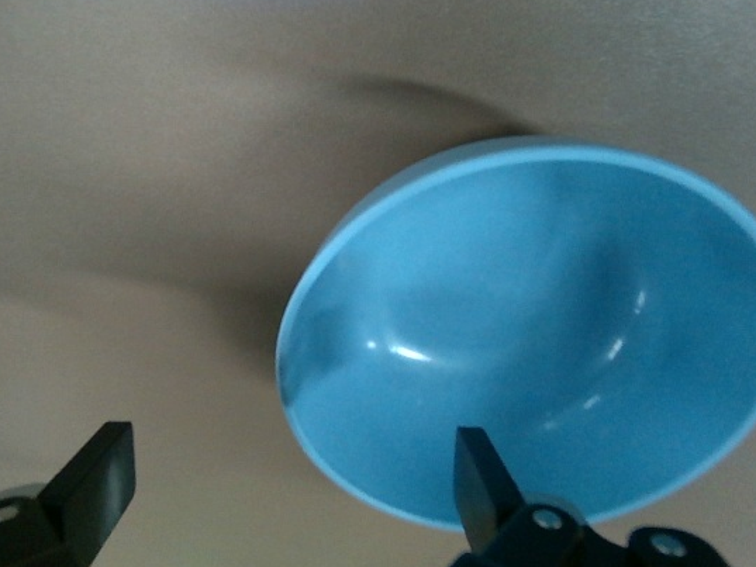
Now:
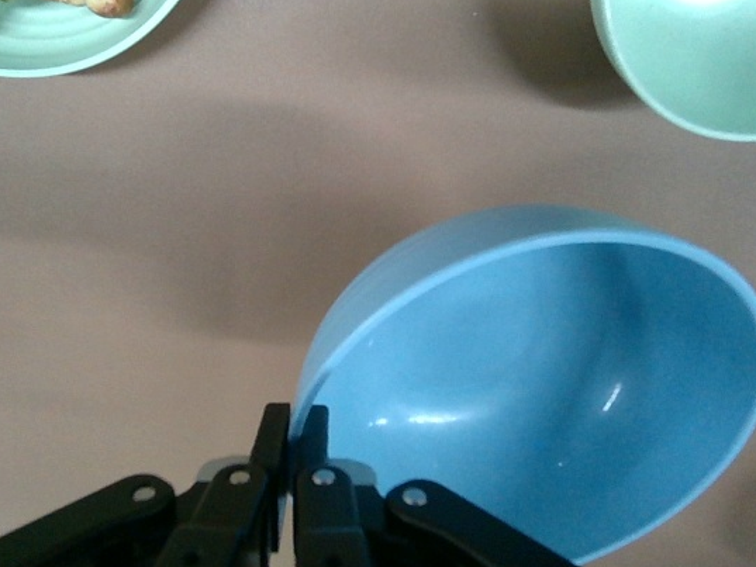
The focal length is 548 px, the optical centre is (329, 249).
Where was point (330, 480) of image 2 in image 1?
on the gripper
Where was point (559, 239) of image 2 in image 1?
moved
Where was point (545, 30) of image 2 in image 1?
out of view
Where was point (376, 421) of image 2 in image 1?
moved
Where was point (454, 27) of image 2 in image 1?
out of view
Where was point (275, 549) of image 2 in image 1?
on the gripper
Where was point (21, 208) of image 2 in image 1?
[154, 122]
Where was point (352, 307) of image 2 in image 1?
moved
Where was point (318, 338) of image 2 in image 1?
moved
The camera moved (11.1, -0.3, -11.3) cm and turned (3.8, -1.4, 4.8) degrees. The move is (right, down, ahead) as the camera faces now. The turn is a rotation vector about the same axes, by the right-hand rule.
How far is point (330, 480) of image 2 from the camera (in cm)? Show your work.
Same point in image 1: it moves with the camera, so can't triangulate
Estimated depth ≈ 11.7 cm
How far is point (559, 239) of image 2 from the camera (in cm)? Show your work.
Same point in image 1: it moved, so can't triangulate
Estimated depth ≈ 11.2 cm
